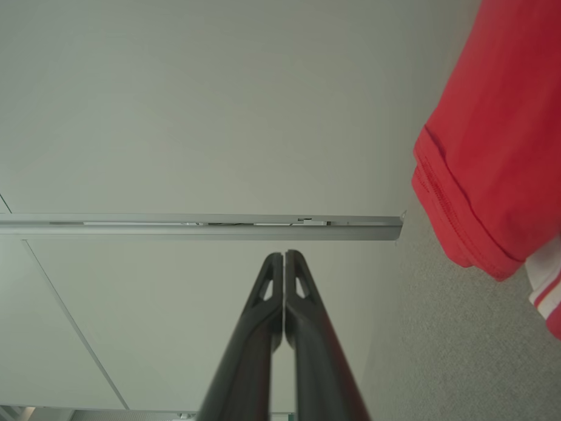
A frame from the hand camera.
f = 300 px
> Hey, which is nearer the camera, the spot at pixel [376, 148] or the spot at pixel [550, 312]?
The spot at pixel [550, 312].
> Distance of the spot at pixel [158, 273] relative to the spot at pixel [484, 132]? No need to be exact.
87cm.
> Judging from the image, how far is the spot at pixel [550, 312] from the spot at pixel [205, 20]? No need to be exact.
62cm.
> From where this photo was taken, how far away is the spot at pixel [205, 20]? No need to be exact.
55cm.
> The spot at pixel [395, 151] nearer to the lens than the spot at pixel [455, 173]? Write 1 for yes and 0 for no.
0
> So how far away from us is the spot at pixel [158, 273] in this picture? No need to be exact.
86cm.
